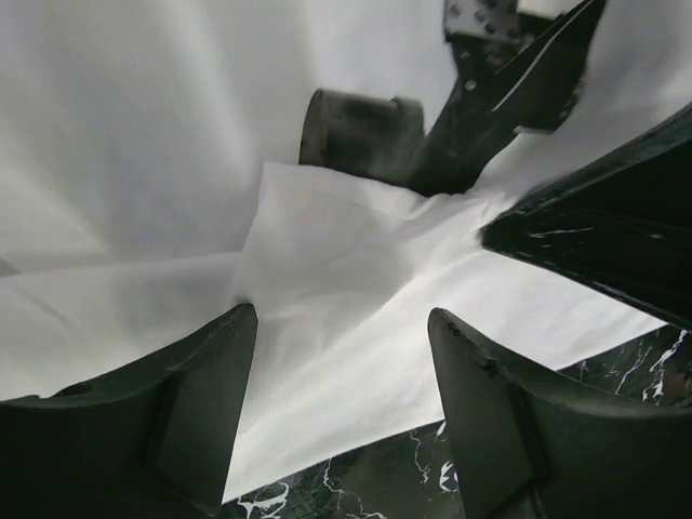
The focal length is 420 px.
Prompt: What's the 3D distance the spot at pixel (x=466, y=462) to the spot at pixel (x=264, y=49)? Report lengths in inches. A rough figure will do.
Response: 5 inches

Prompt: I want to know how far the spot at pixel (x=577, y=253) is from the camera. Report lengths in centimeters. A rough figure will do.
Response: 15 centimeters

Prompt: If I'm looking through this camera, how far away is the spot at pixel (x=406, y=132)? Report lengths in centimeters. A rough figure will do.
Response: 14 centimeters

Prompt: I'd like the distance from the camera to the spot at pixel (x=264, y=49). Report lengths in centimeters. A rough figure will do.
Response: 12 centimeters

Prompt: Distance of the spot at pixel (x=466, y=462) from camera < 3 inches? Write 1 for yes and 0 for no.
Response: 0

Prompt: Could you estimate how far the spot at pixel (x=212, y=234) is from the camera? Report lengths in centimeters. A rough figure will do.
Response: 14 centimeters

